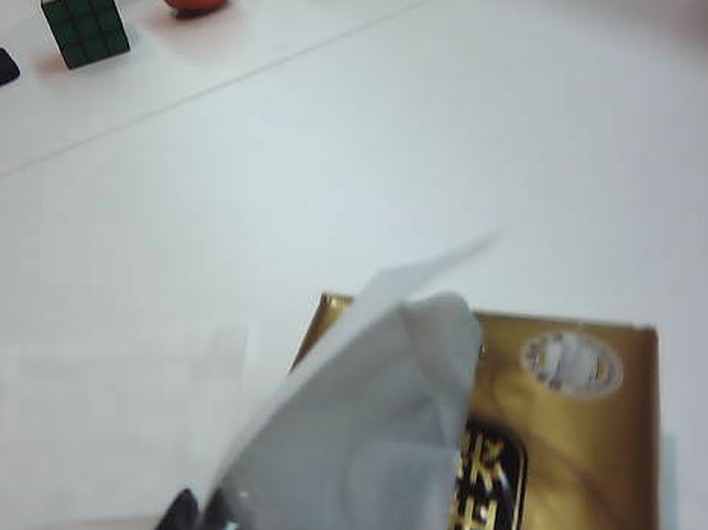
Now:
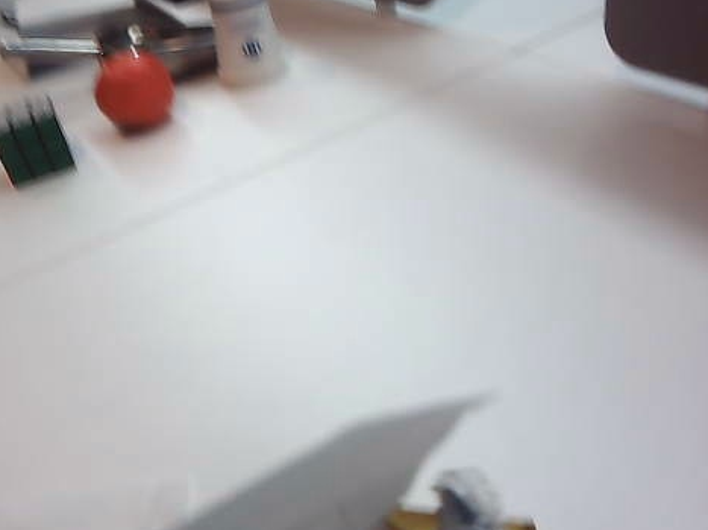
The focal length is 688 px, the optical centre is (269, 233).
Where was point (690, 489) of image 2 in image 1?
out of view
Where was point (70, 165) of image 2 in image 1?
[125, 49]
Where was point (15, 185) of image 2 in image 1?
[69, 66]
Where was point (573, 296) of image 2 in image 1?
[675, 148]
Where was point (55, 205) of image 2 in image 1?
[109, 82]
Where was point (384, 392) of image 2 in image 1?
[458, 242]
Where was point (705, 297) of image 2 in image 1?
out of view
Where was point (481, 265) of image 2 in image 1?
[568, 123]
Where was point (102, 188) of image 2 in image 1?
[157, 66]
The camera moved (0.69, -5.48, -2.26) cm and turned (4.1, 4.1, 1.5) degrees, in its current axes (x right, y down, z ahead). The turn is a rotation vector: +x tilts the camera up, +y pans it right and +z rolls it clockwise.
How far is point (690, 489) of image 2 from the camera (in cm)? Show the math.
Match in image 1: out of view, so can't triangulate
Estimated depth ≈ 27.5 cm
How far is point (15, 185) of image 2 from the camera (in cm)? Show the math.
Match in image 1: (69, 66)
Lens distortion: small
Corrected for the turn = (69, 66) rotated by (-4.1, -4.1, -1.5) degrees = (14, 120)
Parallax in y = 120 - 185 = -65 px
Pixels from centre = 120 - 233 = -113 px
Depth = (focal length × move down - pixels from centre × move ahead) / parallax = (688 × (-5.48) - (-113) × (-2.26)) / (-65) = (-3770.24 - 255.38) / (-65) = -4025.62 / (-65) = 61.9 cm
